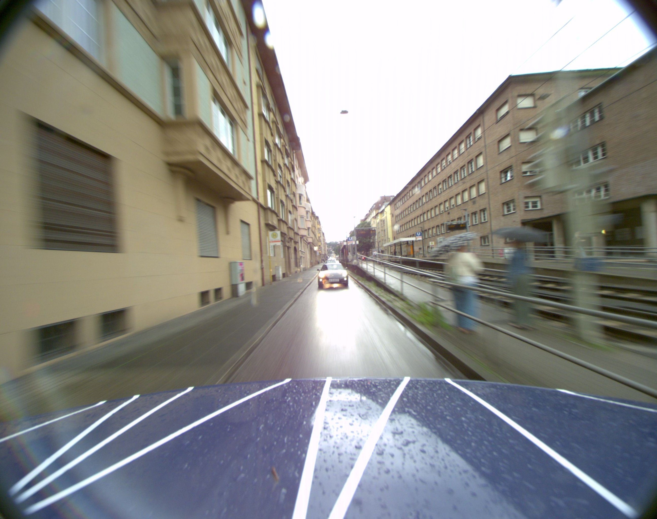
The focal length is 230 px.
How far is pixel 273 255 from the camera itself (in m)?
17.7

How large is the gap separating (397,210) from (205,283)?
61292mm

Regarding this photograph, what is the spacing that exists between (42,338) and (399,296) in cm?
800

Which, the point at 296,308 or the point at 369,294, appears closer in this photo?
the point at 296,308

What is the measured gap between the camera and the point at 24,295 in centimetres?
323

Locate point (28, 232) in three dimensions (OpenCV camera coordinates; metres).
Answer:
(-4.35, -0.43, 3.33)

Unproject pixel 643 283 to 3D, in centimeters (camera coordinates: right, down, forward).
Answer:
(1056, 73, 777)

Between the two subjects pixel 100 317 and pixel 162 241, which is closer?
pixel 100 317

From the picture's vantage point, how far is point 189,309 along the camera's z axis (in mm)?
6874

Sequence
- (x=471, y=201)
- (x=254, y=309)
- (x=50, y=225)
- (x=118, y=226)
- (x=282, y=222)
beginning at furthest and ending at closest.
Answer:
(x=471, y=201), (x=282, y=222), (x=254, y=309), (x=118, y=226), (x=50, y=225)

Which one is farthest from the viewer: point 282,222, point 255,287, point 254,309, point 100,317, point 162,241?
point 282,222

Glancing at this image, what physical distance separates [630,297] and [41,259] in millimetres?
14375

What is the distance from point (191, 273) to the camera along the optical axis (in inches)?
278

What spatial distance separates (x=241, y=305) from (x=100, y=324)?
4157 millimetres

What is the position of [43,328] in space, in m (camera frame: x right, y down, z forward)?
(-4.23, 0.98, 3.41)

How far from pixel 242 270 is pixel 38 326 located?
687 cm

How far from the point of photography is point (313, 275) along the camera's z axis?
2228cm

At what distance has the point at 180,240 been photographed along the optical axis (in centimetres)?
669

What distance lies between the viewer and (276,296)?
1025cm

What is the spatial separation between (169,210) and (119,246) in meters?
1.96

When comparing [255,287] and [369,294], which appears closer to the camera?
[369,294]

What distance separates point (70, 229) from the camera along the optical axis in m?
3.92

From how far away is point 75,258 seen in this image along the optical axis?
3948 millimetres
